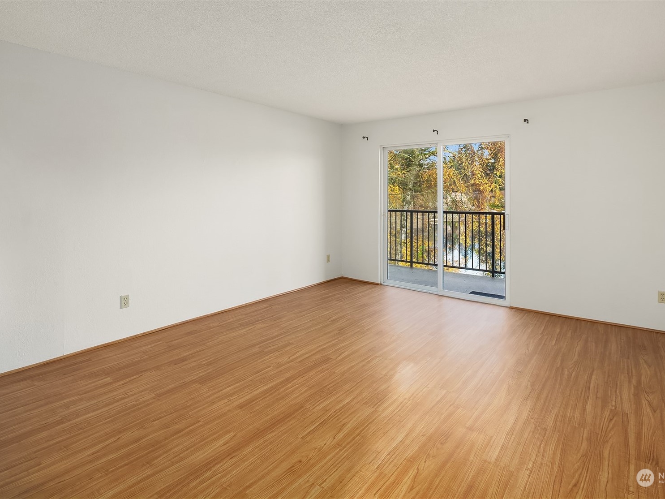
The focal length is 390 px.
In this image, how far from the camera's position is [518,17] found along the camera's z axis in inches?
93.0

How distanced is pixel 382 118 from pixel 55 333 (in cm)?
451

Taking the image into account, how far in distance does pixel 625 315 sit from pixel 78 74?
5.42 metres

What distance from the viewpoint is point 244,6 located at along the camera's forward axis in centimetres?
228

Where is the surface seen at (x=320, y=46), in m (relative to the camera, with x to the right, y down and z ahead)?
(-0.08, -1.48, 2.83)

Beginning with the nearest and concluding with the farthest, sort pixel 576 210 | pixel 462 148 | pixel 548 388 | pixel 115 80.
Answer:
1. pixel 548 388
2. pixel 115 80
3. pixel 576 210
4. pixel 462 148

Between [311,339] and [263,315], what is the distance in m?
0.96

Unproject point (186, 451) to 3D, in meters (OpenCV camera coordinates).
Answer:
(-0.73, 1.01, 1.96)

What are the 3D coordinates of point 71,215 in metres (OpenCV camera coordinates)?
(-2.11, -0.28, 3.17)

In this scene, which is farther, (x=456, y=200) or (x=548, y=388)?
(x=456, y=200)

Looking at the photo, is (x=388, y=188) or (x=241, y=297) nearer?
(x=241, y=297)

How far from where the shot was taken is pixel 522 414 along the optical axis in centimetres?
225

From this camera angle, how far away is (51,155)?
9.96ft

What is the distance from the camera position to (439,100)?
4.33m

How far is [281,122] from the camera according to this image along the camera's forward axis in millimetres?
5008

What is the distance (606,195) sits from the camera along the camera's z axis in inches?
152

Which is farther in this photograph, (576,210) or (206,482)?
(576,210)

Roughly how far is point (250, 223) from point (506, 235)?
306cm

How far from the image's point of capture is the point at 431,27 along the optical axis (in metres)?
2.50

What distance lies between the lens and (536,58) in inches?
119

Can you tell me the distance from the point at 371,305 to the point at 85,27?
364cm

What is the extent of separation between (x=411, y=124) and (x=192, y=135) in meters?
2.87

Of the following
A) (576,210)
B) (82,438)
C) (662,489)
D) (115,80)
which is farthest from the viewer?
(576,210)
